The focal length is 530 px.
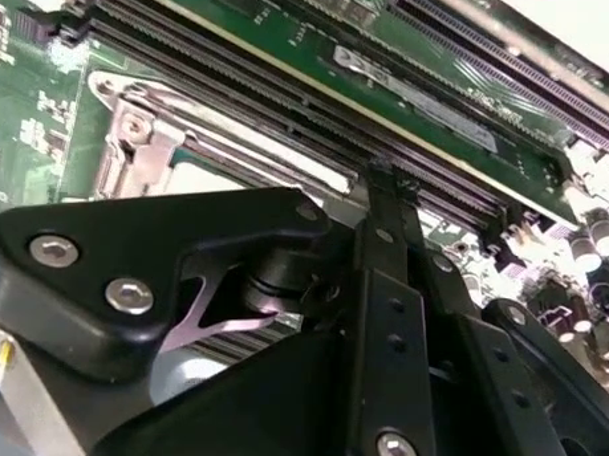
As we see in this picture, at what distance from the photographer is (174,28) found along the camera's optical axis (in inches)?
5.54

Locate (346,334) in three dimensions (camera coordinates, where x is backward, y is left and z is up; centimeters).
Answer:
(-8.4, -0.7, -1.7)

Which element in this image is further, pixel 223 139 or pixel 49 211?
pixel 223 139

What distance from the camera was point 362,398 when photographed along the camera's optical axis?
0.221 ft

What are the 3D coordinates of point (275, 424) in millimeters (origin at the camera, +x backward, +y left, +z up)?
(-68, 4, -25)

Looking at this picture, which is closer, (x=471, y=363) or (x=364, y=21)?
(x=471, y=363)

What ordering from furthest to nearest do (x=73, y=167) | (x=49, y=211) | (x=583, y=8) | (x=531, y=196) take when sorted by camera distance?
1. (x=73, y=167)
2. (x=531, y=196)
3. (x=49, y=211)
4. (x=583, y=8)

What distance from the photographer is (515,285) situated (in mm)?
189

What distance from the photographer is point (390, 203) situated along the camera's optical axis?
0.13 metres

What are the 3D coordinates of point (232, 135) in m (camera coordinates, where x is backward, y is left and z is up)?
(-0.162, 0.021, 0.028)

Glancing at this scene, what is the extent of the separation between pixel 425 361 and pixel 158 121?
113mm

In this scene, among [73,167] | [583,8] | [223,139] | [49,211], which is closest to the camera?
[583,8]

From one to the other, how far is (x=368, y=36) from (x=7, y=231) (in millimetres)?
99

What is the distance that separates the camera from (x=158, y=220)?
90 mm

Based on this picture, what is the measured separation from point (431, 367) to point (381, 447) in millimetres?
32

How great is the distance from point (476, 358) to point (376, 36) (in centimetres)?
8.9

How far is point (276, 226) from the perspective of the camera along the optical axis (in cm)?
10.3

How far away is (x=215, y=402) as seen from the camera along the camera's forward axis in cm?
6.7

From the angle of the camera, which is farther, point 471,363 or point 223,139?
point 223,139

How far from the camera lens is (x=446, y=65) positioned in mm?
139

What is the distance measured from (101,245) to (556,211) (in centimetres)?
10.5

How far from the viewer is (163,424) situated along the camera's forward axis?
62 millimetres

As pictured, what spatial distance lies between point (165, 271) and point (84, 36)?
89mm
